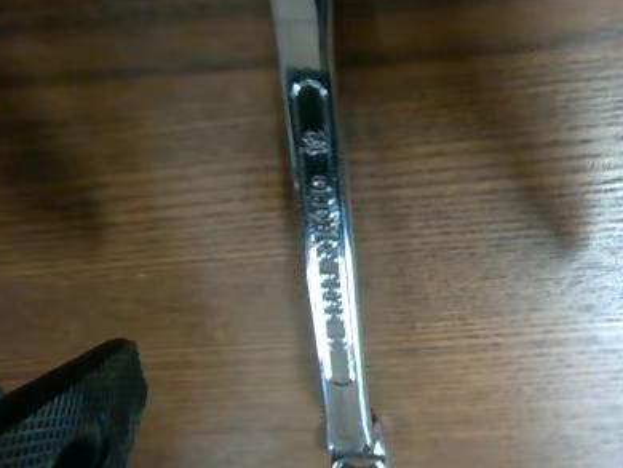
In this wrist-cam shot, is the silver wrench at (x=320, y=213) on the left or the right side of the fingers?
left
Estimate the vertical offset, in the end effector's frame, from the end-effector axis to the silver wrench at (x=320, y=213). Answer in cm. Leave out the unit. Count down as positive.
-2.3
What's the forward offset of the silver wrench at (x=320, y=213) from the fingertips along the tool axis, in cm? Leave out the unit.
1.7
